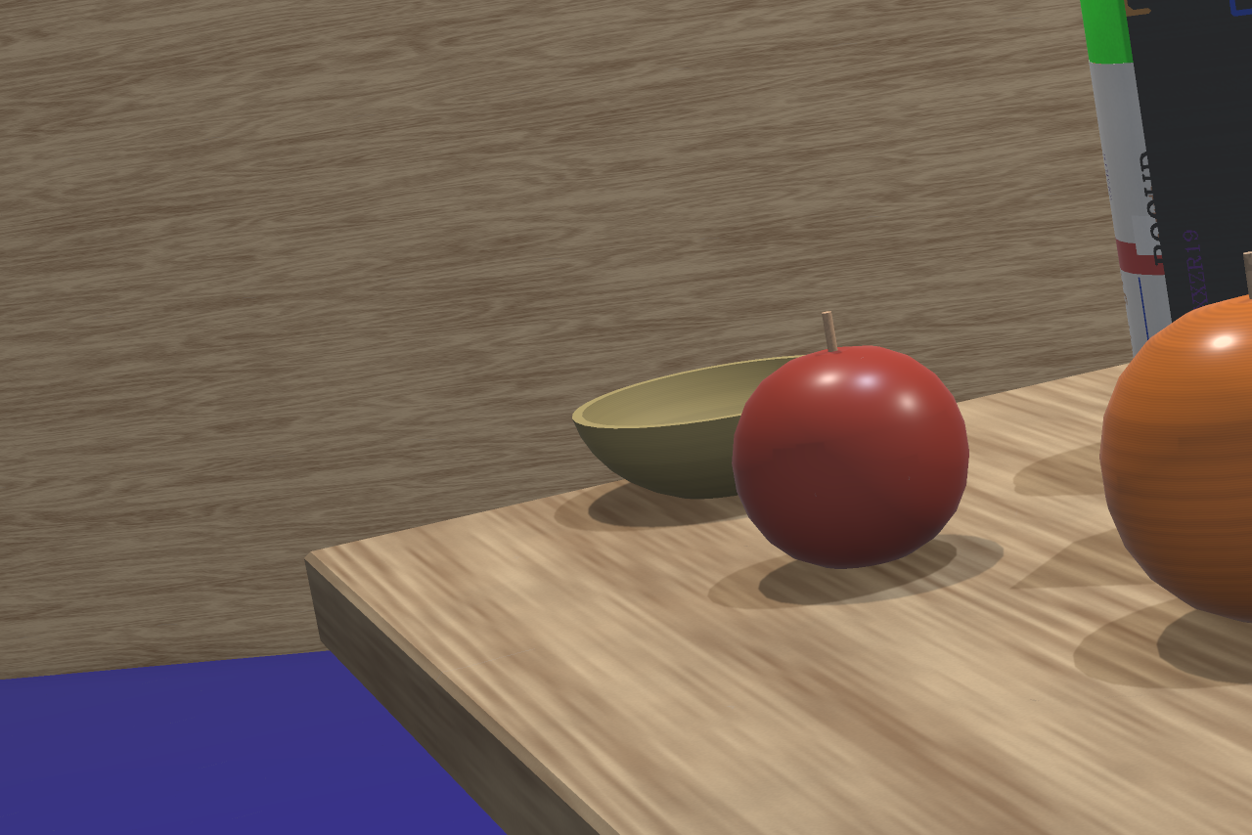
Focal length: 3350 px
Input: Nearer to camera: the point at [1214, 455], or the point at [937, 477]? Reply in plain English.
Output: It's the point at [1214, 455].
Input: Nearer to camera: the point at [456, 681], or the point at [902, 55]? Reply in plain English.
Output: It's the point at [456, 681].
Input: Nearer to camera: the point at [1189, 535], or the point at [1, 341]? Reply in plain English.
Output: It's the point at [1189, 535].
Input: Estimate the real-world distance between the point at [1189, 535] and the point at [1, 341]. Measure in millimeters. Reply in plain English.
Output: Close to 4060 millimetres.
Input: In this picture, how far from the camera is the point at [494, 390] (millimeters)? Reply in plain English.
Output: It's 4433 millimetres away.
